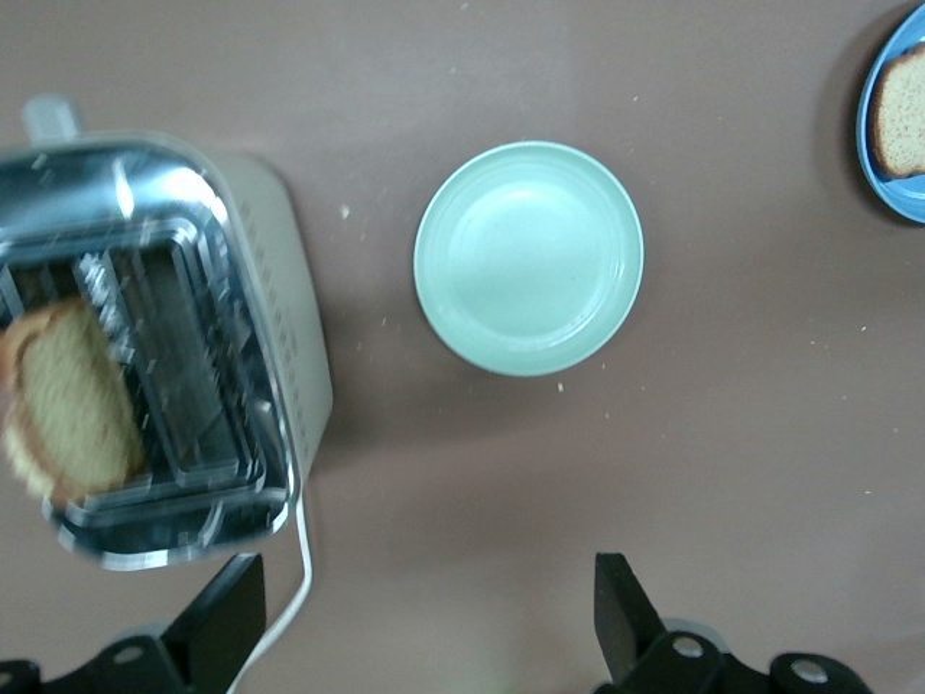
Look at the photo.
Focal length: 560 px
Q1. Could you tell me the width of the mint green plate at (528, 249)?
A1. About 7.8 in

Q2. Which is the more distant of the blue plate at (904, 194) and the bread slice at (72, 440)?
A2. The blue plate

